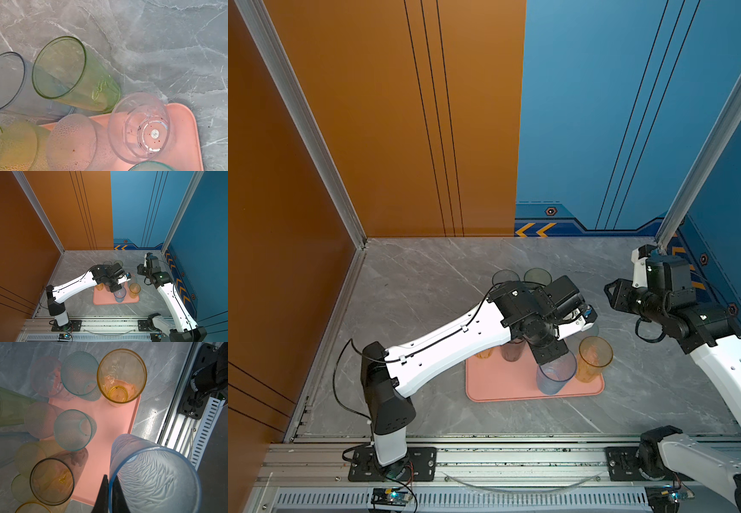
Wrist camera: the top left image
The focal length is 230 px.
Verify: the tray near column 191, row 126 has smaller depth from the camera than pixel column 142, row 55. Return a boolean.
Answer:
True
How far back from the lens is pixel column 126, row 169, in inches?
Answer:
Roughly 14.7 in.
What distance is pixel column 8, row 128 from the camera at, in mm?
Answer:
Roughly 368 mm.
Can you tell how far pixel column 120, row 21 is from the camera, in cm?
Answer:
Roughly 46.9 cm.
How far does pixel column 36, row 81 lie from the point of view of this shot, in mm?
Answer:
Roughly 324 mm.
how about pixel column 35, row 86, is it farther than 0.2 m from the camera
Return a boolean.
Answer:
True
